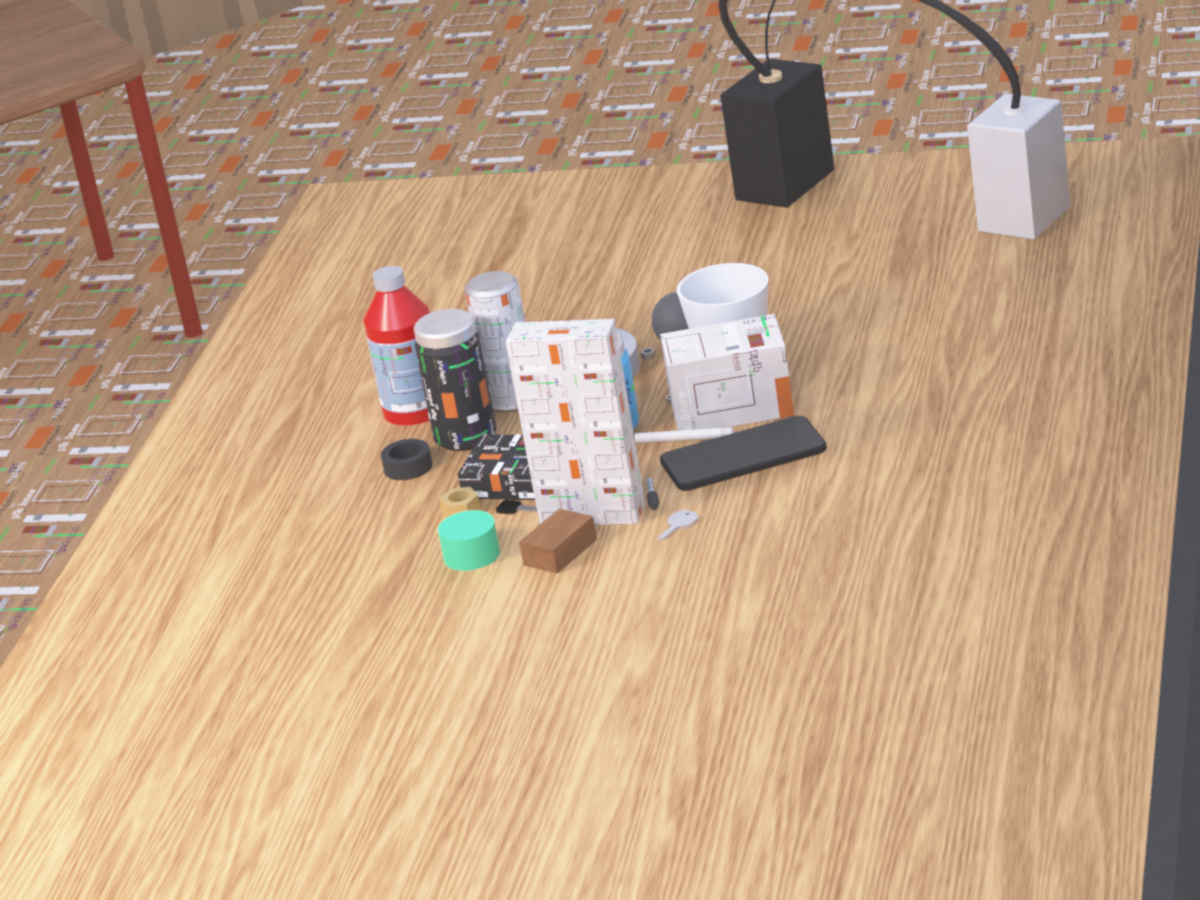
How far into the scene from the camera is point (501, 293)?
3067 millimetres

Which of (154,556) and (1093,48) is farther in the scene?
(1093,48)

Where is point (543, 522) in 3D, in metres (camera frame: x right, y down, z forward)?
(-0.051, 0.066, 2.880)

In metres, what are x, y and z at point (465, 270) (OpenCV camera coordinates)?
(-0.146, -0.195, 3.433)

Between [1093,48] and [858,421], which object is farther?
[1093,48]

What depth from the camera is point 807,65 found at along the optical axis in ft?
11.330

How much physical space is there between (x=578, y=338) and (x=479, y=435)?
28.2 centimetres

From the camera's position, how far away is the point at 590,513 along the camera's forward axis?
2.907 metres

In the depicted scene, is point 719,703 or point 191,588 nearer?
point 719,703

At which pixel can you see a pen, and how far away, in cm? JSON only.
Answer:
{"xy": [681, 435], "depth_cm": 302.2}

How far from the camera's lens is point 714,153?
5182mm

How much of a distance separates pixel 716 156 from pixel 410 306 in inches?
84.13

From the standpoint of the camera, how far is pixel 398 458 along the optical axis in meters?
3.072

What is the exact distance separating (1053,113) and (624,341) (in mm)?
515

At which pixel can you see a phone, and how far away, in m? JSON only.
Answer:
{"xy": [742, 453], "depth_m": 2.972}

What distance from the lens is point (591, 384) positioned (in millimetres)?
2837

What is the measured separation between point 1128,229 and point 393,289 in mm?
777

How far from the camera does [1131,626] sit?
2.633 metres

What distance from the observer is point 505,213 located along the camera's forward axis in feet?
11.640
